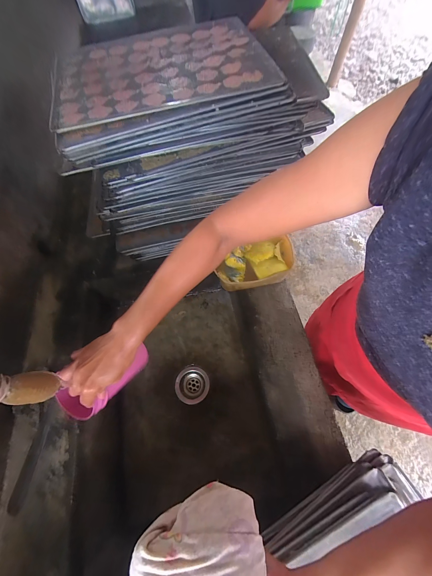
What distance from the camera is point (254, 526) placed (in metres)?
0.195

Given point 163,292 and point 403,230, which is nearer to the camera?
point 403,230

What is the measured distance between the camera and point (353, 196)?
0.668 ft

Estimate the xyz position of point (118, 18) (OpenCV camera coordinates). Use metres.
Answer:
(-0.691, -1.912, 1.601)

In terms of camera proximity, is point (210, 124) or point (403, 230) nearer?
point (403, 230)

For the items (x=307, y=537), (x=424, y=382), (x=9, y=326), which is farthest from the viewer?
(x=9, y=326)

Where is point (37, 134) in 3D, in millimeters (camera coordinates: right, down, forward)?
(-633, -544, 800)

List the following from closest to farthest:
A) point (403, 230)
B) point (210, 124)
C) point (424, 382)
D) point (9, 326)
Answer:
point (403, 230) < point (424, 382) < point (210, 124) < point (9, 326)

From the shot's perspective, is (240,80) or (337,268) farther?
(337,268)

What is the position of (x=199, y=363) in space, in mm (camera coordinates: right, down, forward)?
(-56, 254, 761)

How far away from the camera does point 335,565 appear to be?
0.201m

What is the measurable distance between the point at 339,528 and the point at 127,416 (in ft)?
1.926

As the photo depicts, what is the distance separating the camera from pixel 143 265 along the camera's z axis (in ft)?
2.170

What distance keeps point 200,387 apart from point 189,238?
58.5 cm

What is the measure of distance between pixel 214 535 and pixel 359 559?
0.144m

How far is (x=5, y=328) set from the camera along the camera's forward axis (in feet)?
1.733

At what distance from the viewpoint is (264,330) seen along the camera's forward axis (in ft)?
1.828

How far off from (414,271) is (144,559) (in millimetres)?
310

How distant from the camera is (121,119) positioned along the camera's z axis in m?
0.420

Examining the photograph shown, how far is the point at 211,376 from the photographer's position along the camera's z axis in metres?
0.742

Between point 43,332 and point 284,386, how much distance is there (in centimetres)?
62.2

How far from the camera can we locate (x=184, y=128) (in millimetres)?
426

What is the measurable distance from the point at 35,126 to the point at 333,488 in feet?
4.205
